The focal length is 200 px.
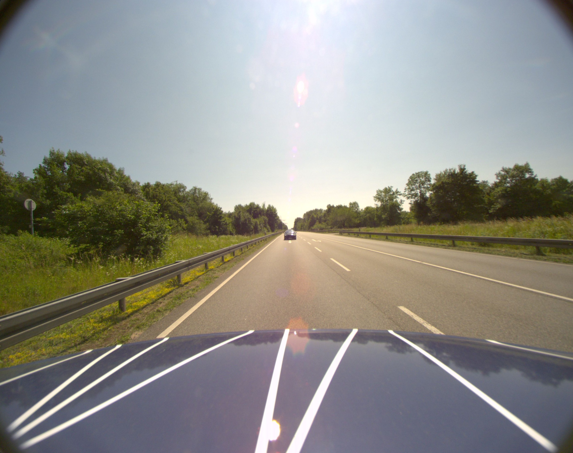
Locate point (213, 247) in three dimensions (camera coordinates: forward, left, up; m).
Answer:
(15.24, 5.61, -1.43)

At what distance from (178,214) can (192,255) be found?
30.9 metres

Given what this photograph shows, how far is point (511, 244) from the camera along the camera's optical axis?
895 centimetres

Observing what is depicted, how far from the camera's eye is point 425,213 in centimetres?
3578

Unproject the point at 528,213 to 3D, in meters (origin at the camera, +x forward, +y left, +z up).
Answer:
(41.49, -49.67, 3.19)

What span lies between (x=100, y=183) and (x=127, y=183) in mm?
4571

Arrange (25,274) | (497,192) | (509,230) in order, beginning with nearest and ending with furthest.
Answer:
1. (25,274)
2. (509,230)
3. (497,192)

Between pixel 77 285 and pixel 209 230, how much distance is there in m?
31.4

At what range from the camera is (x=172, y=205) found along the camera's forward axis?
34.8 metres

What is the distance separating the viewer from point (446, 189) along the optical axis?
3006 cm

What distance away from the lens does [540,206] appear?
39767 millimetres

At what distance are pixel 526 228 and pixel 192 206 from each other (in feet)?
158

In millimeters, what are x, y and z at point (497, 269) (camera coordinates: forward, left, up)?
(6761, -7039, -1378)

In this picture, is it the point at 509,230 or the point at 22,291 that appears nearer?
the point at 22,291

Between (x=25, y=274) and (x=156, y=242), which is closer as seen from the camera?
(x=25, y=274)

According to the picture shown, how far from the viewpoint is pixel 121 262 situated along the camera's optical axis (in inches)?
308

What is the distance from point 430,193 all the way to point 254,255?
37408 mm

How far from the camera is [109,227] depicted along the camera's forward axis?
9.32 metres

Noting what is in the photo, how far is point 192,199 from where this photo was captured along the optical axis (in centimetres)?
4951

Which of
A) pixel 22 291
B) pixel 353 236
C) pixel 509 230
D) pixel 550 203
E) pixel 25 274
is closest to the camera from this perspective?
pixel 22 291

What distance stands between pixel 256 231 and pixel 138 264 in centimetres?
3794

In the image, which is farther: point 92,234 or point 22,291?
point 92,234

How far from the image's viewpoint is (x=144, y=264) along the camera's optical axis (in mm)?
7883
